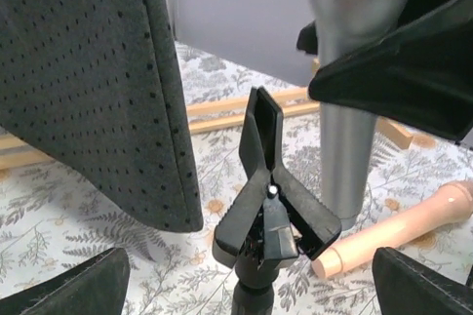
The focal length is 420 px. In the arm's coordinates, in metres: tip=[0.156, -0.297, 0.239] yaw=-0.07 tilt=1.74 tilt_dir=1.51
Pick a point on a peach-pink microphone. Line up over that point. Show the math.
Peach-pink microphone: at (400, 228)
Going straight down, the gripper lands: below the image
Error right in the image ≈ 0.172 m
Error up in the image ≈ 0.223 m
Image right, in the arm's axes = (cos(yaw), sin(yaw)) = (cos(-0.07), sin(-0.07)) = (0.998, -0.070)
Image up, in the arm's axes = (-sin(yaw), cos(yaw)) = (0.070, 0.998)
Move = error right × image right + error up × image up = 0.172 × (0.998, -0.070) + 0.223 × (0.070, 0.998) = (0.187, 0.211) m
Goal = tip + move = (0.156, -0.297) + (0.187, 0.211) = (0.343, -0.086) m
Length of the move = √(0.187² + 0.211²) = 0.282 m
Lined up already (within 0.02 m)? 0.282 ≥ 0.02, so no
